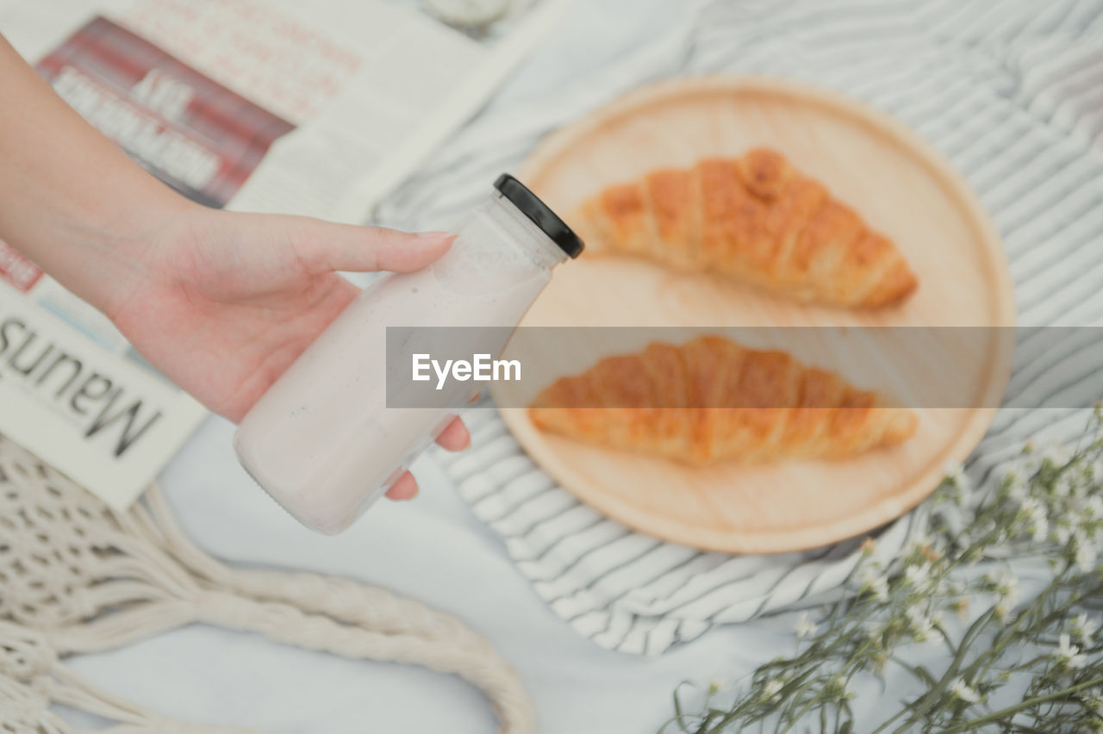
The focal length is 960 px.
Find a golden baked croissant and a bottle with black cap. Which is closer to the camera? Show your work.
Golden baked croissant: at (717, 406), depth ≈ 46.7 cm
Bottle with black cap: at (379, 373), depth ≈ 36.1 cm
Comparison: 36.1 < 46.7
Closer to the camera: bottle with black cap
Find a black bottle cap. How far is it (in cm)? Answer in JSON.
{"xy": [539, 214], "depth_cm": 34.8}
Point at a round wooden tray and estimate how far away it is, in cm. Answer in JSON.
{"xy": [705, 302], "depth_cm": 50.7}
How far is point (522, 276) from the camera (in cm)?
36.0
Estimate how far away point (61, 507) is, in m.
0.476
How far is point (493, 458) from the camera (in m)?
0.489
